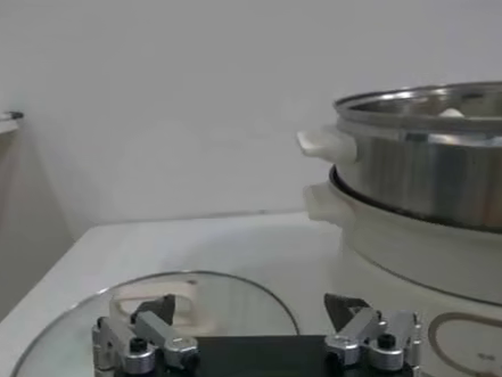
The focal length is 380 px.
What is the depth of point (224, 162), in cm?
66.4
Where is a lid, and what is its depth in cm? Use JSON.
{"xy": [229, 305], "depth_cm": 43.6}
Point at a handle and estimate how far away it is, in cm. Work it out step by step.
Pixel: (330, 145)
Opposite edges: (298, 145), (356, 145)
Apparent span = 356 - 298 = 58 px
True span ≈ 4.9 cm
Depth = focal length · true span / apparent span = 380 · 4.9 / 58 = 32.1 cm
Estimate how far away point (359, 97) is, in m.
0.42
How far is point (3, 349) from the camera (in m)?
0.40
